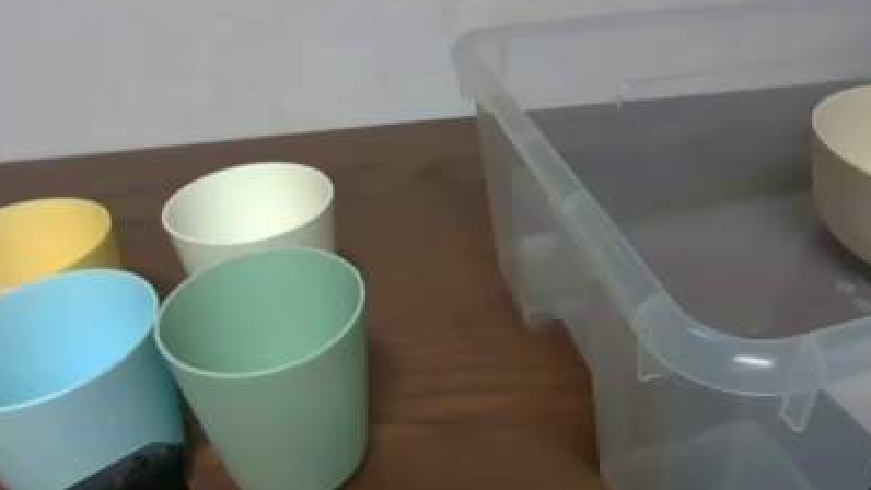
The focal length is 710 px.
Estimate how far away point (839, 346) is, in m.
0.167
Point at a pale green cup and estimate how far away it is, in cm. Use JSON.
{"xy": [261, 320], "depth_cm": 30.8}
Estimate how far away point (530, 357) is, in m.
0.362
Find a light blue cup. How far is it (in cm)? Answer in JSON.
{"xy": [42, 346], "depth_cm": 28.6}
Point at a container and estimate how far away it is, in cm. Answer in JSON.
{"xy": [771, 355], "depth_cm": 16.3}
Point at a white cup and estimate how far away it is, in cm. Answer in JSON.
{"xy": [257, 208], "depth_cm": 36.5}
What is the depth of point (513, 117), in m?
0.276
